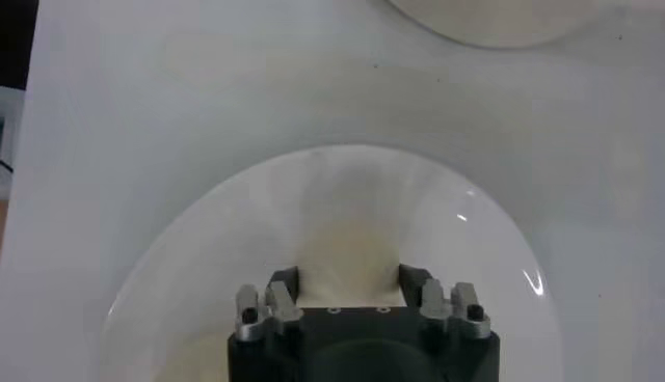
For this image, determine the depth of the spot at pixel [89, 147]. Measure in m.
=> About 0.215 metres.
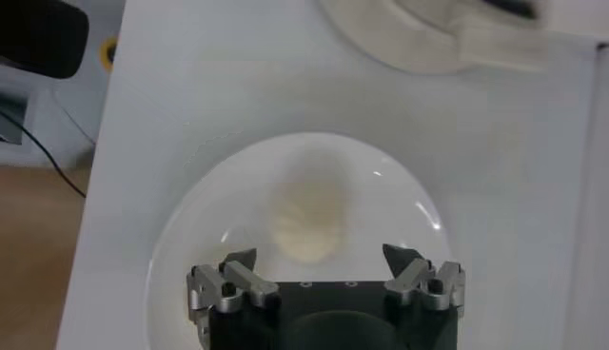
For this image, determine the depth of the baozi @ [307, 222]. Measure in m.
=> About 0.327 metres.
